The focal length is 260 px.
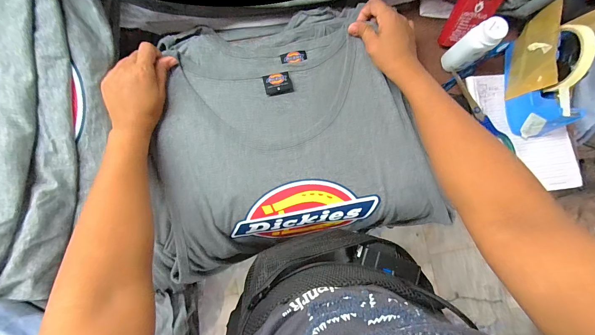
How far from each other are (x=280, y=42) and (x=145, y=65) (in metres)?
0.20

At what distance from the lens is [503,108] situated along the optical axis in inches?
17.98

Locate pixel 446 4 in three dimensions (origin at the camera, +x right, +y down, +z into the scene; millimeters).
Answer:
(257, -282, 460)

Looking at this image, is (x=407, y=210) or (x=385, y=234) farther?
(x=385, y=234)

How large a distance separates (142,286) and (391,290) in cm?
25.5

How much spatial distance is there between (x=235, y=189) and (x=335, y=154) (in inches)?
6.36

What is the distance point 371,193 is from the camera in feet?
1.36

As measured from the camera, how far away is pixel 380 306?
26.1 cm

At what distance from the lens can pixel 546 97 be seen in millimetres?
421

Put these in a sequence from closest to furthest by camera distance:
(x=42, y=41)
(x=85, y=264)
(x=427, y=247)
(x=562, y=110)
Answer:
(x=85, y=264) → (x=42, y=41) → (x=562, y=110) → (x=427, y=247)

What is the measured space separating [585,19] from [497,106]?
144mm

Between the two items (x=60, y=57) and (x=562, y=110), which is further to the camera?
(x=562, y=110)

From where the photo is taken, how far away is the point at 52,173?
1.142 feet

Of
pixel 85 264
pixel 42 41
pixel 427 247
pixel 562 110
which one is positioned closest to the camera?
pixel 85 264

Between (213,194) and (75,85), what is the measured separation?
0.765 ft

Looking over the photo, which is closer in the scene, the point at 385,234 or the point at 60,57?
the point at 60,57

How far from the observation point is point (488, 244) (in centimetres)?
27.2

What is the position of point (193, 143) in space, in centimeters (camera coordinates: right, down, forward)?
(-15.4, -3.6, 38.7)

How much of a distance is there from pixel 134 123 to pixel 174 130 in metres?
0.06

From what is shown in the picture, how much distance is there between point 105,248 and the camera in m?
0.25

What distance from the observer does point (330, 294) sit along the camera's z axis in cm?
27.2

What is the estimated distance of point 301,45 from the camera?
413mm

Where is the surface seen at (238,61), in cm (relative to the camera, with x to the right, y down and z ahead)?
(-9.1, -16.3, 40.4)
